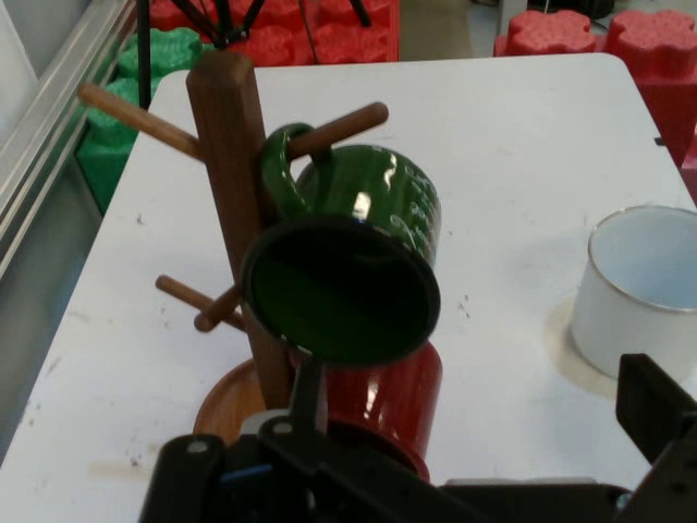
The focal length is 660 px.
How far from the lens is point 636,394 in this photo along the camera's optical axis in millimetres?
163

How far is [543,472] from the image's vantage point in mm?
470

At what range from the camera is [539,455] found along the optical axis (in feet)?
1.569

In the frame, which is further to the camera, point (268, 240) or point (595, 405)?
point (595, 405)

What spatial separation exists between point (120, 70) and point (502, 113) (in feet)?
1.962

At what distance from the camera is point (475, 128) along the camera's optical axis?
760 millimetres

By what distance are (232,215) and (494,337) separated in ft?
1.051

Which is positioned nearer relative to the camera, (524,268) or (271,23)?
(524,268)

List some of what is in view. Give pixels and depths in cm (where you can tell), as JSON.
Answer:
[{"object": "white mug", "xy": [643, 290]}, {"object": "green mug", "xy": [358, 262], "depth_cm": 36.1}, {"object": "red mug", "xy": [380, 398], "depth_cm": 37.3}]

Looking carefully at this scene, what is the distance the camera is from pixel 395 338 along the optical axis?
0.317 metres

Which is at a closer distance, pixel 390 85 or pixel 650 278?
pixel 650 278

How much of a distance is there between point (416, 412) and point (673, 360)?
0.724 ft

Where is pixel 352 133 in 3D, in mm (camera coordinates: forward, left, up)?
(267, -1, 52)

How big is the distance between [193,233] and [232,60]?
0.415 m

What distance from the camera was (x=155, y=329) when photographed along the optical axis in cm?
58.0

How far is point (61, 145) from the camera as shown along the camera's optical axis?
0.876 meters

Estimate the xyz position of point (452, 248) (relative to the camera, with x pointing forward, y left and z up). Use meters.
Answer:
(0.628, -0.099, 0.012)

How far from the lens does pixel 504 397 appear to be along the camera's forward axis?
513 mm
